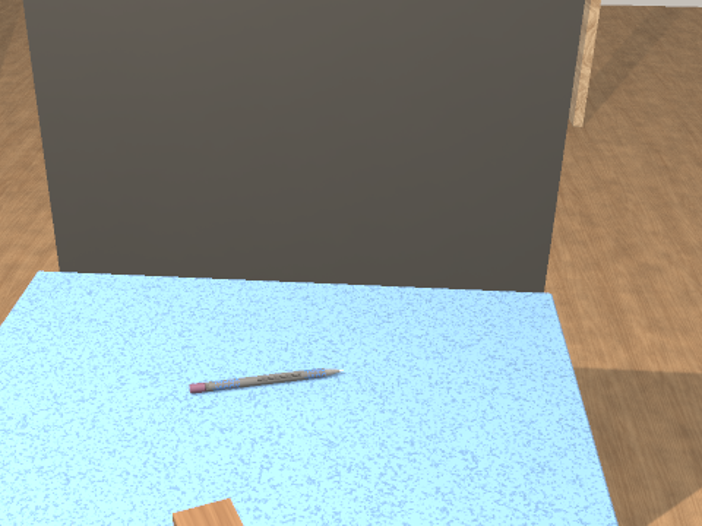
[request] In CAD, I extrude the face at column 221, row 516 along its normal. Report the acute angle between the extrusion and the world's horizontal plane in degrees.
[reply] 90
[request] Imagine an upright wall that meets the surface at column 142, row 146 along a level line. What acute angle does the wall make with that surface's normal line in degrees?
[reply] 90
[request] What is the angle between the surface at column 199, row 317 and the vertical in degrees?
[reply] 90
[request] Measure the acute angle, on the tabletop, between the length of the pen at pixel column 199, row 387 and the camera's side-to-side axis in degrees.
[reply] 15
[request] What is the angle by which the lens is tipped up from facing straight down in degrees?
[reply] 62
